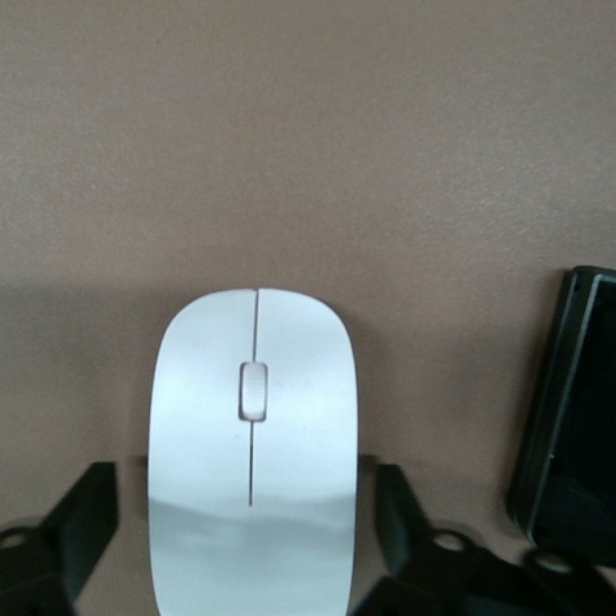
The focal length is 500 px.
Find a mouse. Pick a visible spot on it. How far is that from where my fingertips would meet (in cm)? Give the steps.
Where the fingertips would meet: at (246, 501), depth ≈ 16.4 cm
Mouse: at (254, 429), depth ≈ 13.0 cm
Ahead = object depth − fingertip depth = 13.0 − 16.4 = -3.4 cm
Right of the fingertips ≈ 0.4 cm
Down from the fingertips ≈ -3.2 cm
Total distance = √(ahead² + right² + down²) = √((-3.4)² + 0.4² + (-3.2)²) = 4.7 cm
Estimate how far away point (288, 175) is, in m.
0.146
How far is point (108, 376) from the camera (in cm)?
15.3
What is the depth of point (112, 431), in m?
0.154
